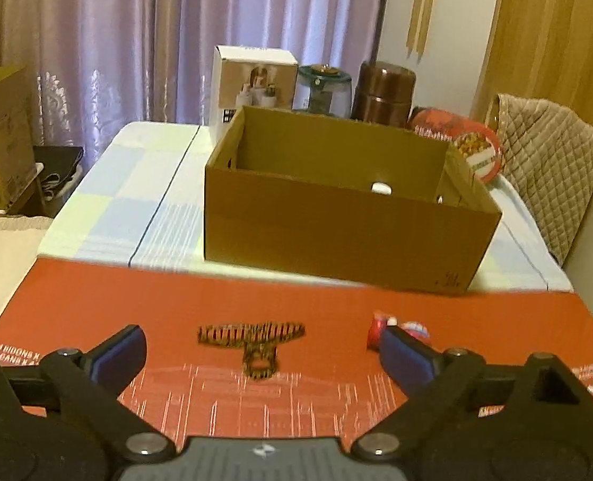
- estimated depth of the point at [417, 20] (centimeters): 101.6
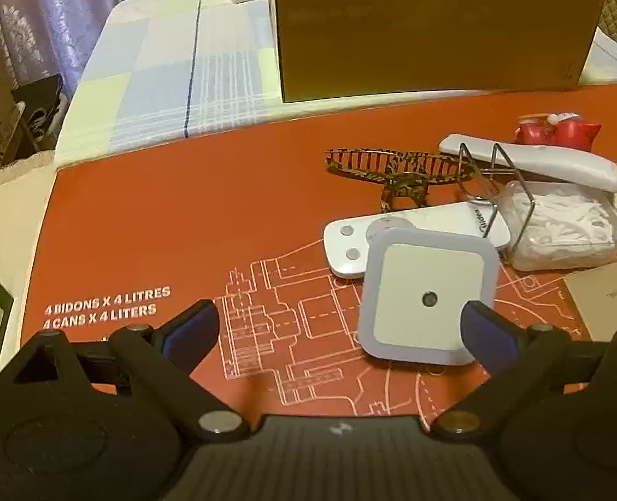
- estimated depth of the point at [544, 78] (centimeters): 34.8
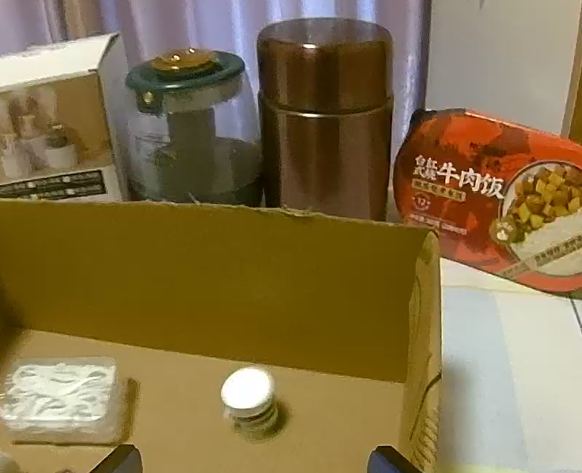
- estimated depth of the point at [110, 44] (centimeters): 44.0
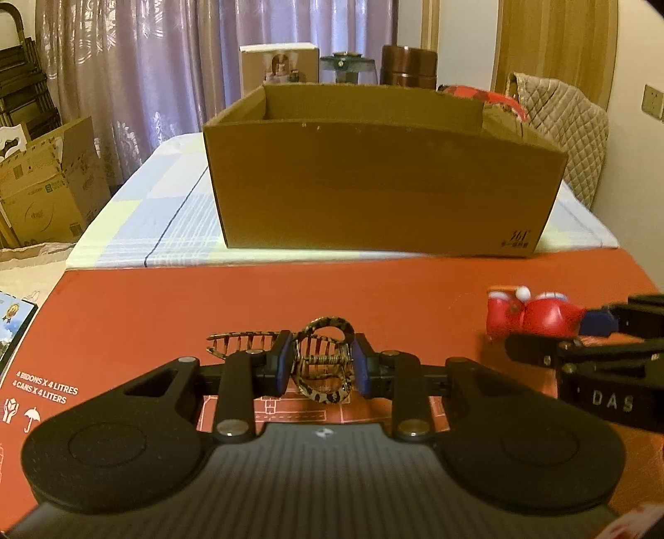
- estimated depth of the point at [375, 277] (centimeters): 27.2
